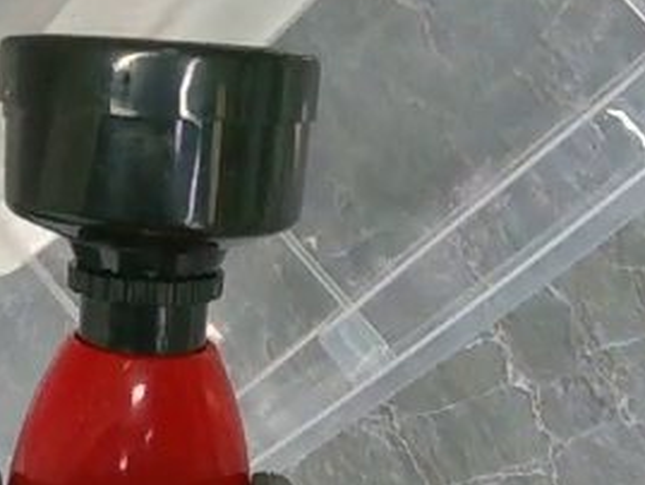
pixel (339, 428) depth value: 255 mm
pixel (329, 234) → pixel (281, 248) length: 13 mm
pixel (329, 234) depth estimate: 243 mm
